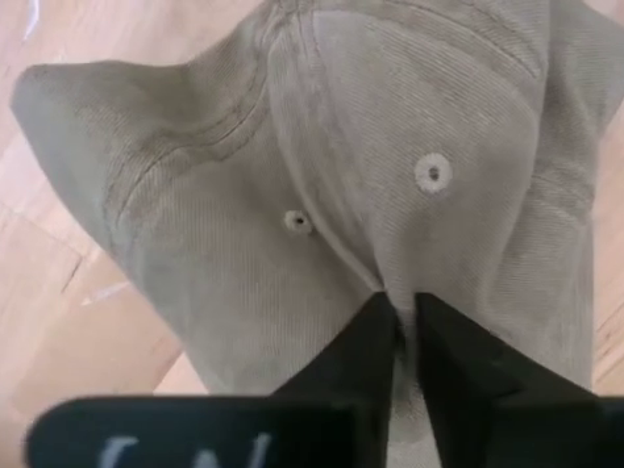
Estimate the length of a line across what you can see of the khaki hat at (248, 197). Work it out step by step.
True size ≈ 15.5 cm
Endpoints: (61, 197), (593, 197)
Size in the image = 593 − 61 = 532 px
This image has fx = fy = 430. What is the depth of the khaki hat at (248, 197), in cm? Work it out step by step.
Depth = focal length × true size ÷ size in the image = 430 × 15.5 ÷ 532 = 12.5 cm
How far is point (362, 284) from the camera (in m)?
0.12
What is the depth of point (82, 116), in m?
0.11
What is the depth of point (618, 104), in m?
0.14
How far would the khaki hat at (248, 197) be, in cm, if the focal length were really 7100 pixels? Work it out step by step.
Depth = focal length × true size ÷ size in the image = 7100 × 15.5 ÷ 532 = 206.9 cm
